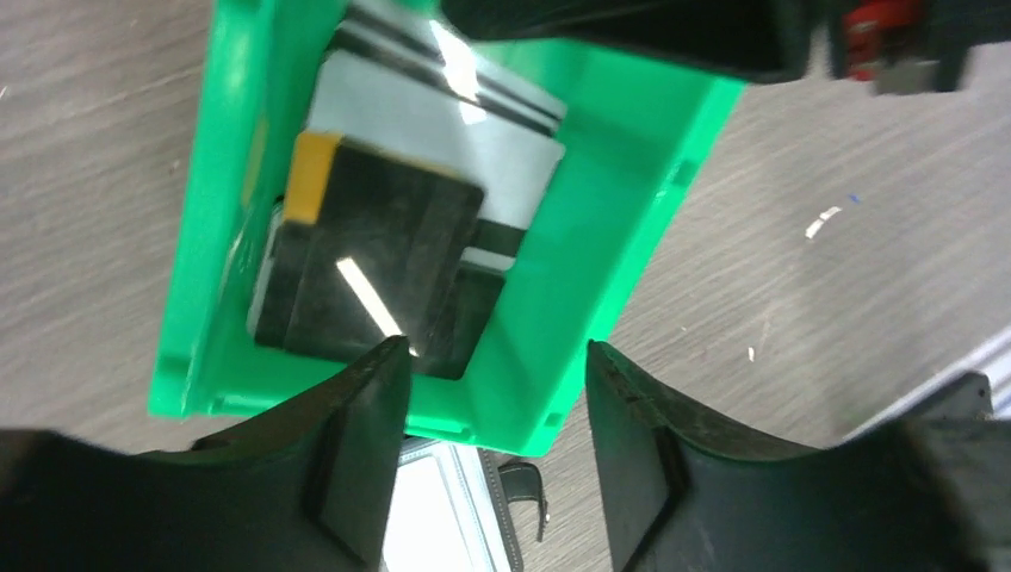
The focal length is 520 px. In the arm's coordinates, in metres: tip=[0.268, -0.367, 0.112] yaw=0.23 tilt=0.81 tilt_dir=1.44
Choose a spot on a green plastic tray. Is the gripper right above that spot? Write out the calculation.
Green plastic tray: at (651, 107)
Where the gripper would land: (445, 314)
Offset right in the image ≈ 0.047 m
Offset up in the image ≈ 0.071 m
Image right, in the arm's axes = (cos(yaw), sin(yaw)) = (cos(0.23), sin(0.23)) = (0.974, 0.228)
Image up, in the arm's axes = (-sin(yaw), cos(yaw)) = (-0.228, 0.974)
Move = offset right × image right + offset up × image up = 0.047 × (0.974, 0.228) + 0.071 × (-0.228, 0.974) = (0.030, 0.080) m
Target = tip + move = (0.268, -0.367) + (0.030, 0.080) = (0.298, -0.287) m
Length of the move = √(0.030² + 0.080²) = 0.085 m
Lined up (within 0.02 m)? 0.085 ≥ 0.02, so no
